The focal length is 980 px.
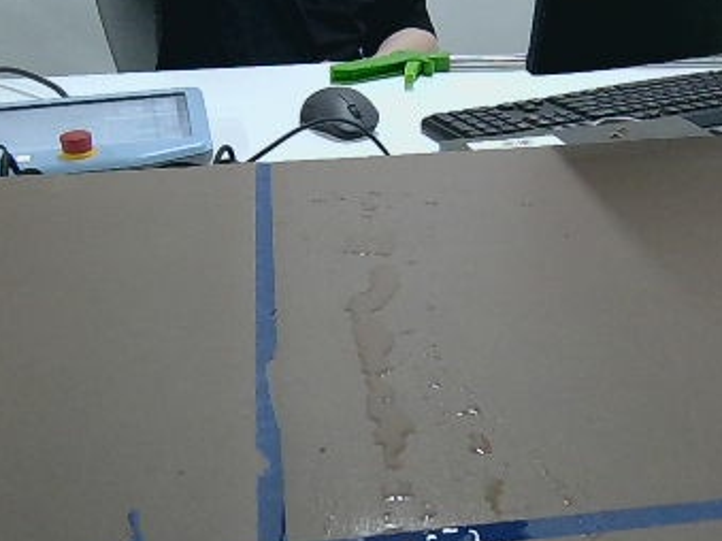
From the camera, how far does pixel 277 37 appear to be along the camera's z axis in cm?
164.0

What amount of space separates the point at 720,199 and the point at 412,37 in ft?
3.861

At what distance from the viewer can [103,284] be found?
52.7 centimetres

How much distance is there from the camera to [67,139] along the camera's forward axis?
916 millimetres

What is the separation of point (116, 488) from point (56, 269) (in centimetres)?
20.6

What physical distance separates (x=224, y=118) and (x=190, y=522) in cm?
83.0

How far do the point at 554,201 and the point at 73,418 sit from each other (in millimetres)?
331

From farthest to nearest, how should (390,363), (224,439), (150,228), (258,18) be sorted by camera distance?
(258,18), (150,228), (390,363), (224,439)

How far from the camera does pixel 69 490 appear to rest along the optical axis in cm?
37.1

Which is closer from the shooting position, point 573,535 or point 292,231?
point 573,535

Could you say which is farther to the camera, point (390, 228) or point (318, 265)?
point (390, 228)

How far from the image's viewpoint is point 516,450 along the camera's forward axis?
0.383 metres

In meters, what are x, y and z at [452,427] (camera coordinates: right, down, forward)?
(0.037, 0.064, 0.400)

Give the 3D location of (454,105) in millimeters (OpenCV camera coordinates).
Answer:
(111, -195, 1164)

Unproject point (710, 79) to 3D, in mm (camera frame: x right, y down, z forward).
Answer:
(416, -227, 1163)

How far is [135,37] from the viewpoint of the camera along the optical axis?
174.9 centimetres

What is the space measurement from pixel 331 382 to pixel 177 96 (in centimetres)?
74.1

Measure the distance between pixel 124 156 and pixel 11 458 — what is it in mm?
577

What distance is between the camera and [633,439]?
388 mm

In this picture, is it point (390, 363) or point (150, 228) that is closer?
point (390, 363)

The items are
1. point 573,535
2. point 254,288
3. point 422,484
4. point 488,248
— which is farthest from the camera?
point 488,248

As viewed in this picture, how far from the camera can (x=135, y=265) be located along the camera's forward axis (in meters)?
0.548

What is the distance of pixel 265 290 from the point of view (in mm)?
516
